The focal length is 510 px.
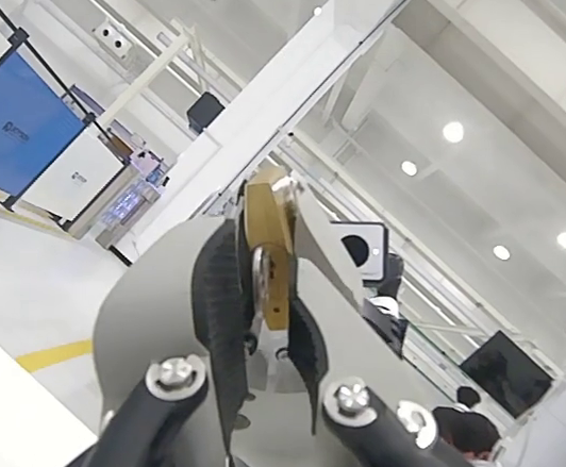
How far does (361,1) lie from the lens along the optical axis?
6.757 m

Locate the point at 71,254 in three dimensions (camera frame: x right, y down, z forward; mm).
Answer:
(-1897, 191, 4567)

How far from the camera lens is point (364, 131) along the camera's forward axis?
30.565ft

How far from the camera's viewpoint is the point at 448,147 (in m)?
8.532

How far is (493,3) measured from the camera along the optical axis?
6965mm

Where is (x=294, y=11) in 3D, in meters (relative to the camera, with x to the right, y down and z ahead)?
(0.178, -3.535, 8.307)

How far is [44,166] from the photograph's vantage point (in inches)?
172.62

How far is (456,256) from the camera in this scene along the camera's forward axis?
31.046 ft

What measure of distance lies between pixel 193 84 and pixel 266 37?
150.5 cm

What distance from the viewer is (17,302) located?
8.857 feet

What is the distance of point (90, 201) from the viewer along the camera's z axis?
5.408 meters

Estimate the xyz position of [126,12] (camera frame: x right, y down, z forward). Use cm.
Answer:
(-248.6, -350.2, 826.0)

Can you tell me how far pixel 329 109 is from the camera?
9.045m
